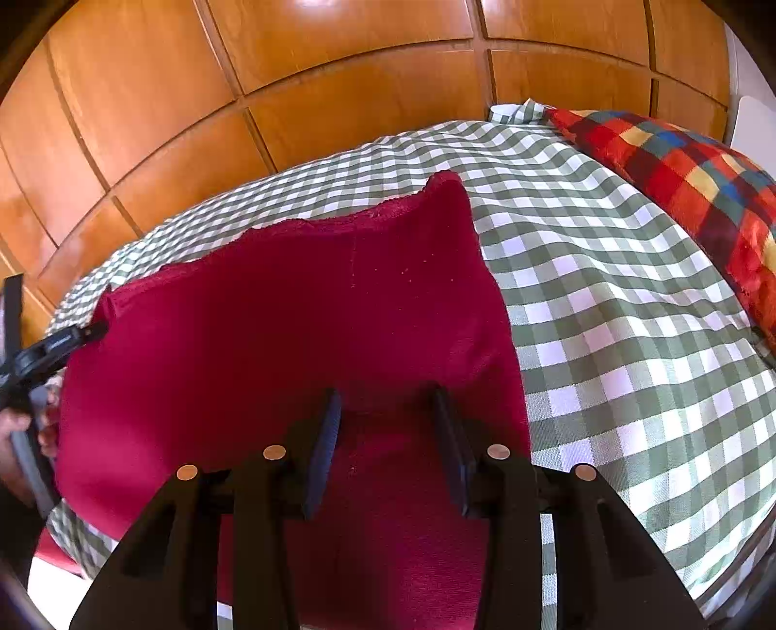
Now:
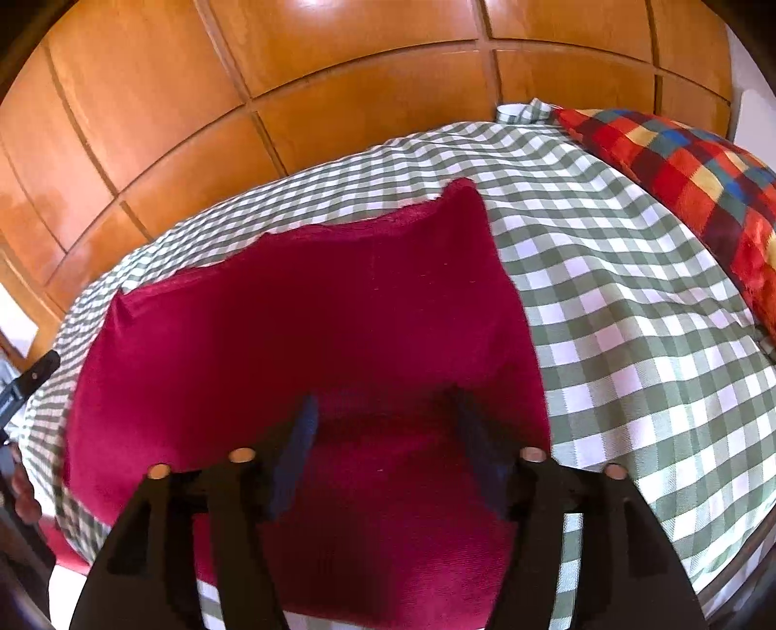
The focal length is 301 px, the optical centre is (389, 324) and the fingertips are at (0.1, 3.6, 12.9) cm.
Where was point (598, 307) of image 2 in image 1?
[587, 307]
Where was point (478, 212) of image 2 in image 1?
[462, 207]
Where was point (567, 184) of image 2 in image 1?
[558, 183]
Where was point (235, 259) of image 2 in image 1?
[217, 255]
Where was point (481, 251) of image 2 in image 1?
[464, 247]
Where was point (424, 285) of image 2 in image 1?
[403, 279]
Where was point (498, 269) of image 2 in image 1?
[480, 266]
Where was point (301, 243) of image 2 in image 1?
[282, 238]
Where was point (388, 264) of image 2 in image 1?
[368, 258]
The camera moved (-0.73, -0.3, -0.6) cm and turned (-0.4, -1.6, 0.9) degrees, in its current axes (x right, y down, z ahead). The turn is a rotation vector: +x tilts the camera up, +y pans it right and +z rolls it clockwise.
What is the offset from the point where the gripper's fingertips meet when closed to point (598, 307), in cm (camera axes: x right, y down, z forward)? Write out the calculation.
Same point in image 1: (587, 307)
Lens distortion: too large to triangulate
Depth by eye ≈ 14.6 cm
Right of the camera ≈ 12.4 cm
Down from the camera ≈ -1.0 cm
From the fingertips = (right, down, depth) - fingertips = (12.4, -1.0, 14.6) - (0.1, 3.6, 12.9) = (12.3, -4.6, 1.7) cm
If I closed now, would that point be between the fingertips? no
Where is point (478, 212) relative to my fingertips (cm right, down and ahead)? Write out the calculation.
Same point in image 1: (462, 207)
Lens distortion: small
Corrected for the turn = (462, 207) rotated by (0.4, 1.6, -0.9) degrees = (469, 203)
Disparity in x = 469 - 478 = -9 px, too small to triangulate
Depth by eye ≈ 16.6 cm
Right of the camera ≈ 5.4 cm
Down from the camera ≈ -6.7 cm
From the fingertips = (right, down, depth) - fingertips = (5.4, -6.7, 16.6) - (0.1, 3.6, 12.9) = (5.3, -10.3, 3.7) cm
If I closed now, would that point be between the fingertips? no
